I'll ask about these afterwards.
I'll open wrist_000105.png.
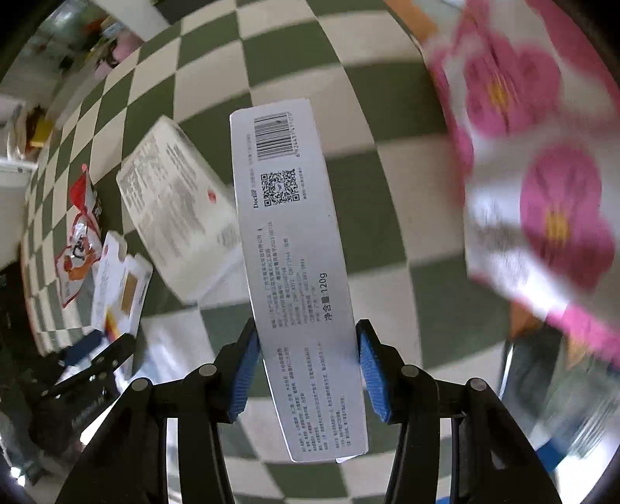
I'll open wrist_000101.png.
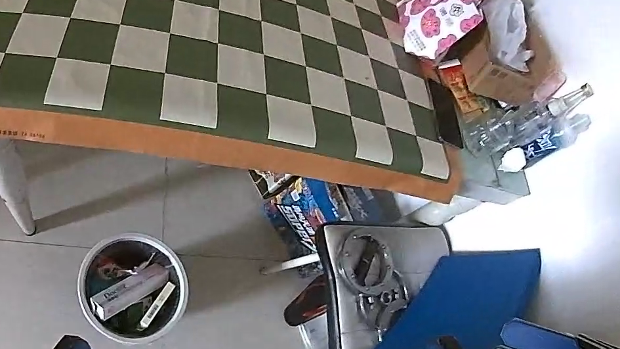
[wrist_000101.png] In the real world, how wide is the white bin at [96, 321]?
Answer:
About 25.4cm
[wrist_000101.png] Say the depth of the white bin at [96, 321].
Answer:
About 80.1cm
